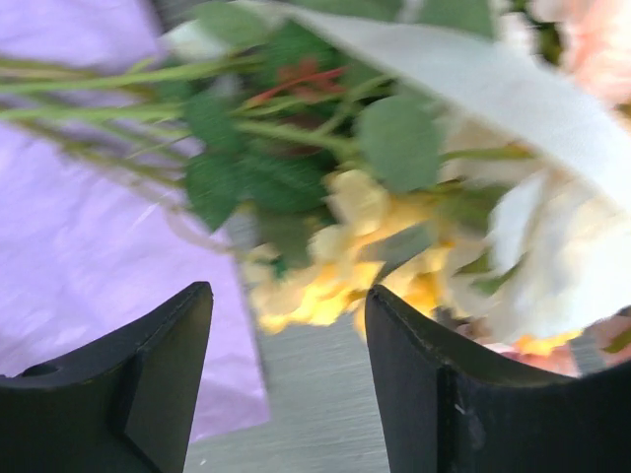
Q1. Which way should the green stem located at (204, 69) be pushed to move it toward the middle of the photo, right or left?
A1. Right.

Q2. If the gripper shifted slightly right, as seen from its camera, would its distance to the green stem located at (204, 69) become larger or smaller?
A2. Larger.

